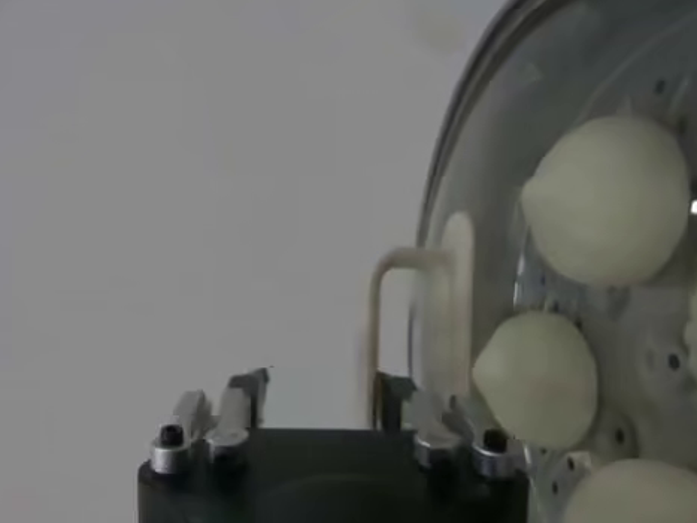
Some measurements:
### Is it the surface at (x=451, y=502) or the surface at (x=257, y=144) that's closer to the camera?
the surface at (x=451, y=502)

### Less than 1000 millimetres from the camera: is that where the surface at (x=70, y=103) is?
yep

### Seen from the camera, which is farther off, the surface at (x=312, y=459) or the surface at (x=396, y=78)?
the surface at (x=396, y=78)

### How far apart, point to point, are the surface at (x=396, y=78) and the surface at (x=85, y=235)? [millimetres] Roughly is fine.
roughly 365 millimetres

### Compare the depth of the surface at (x=85, y=235) and the surface at (x=615, y=205); which is closer to the camera?
the surface at (x=615, y=205)

### Please give distance of the surface at (x=615, y=205) from the surface at (x=257, y=144). [millimetres] Roughly is fine.
roughly 371 millimetres

